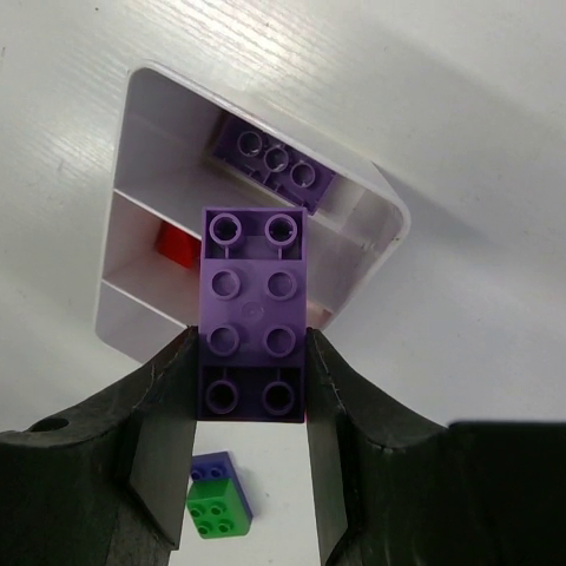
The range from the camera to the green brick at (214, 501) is 32.5 centimetres.
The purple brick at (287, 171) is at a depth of 24.9 centimetres.
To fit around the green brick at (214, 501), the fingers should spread 3.6 centimetres.
